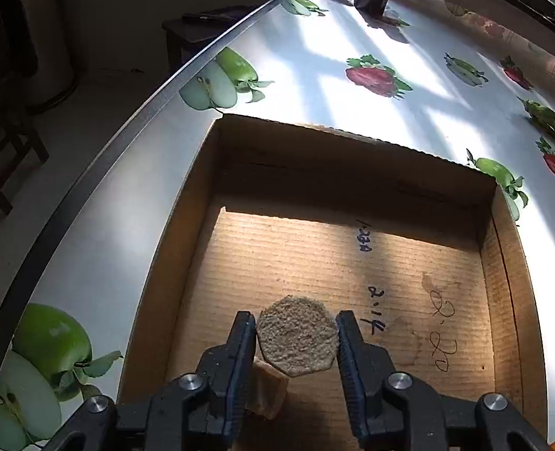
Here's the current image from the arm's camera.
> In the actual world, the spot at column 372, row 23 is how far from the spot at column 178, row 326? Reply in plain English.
Just about 49.6 centimetres.
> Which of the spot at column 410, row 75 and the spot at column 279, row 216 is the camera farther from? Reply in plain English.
That's the spot at column 410, row 75.
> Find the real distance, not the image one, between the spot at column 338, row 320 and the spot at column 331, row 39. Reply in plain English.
Looks like 36.8 centimetres.
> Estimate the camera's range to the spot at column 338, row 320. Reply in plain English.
Its depth is about 10.9 centimetres.
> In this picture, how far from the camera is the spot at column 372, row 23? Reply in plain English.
About 41.7 centimetres.
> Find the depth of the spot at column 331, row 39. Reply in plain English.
35.5 centimetres, roughly.
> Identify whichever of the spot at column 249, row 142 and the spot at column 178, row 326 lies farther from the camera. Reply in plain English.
I think the spot at column 249, row 142.
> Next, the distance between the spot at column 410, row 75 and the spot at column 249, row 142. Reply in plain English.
My estimate is 25.1 centimetres.
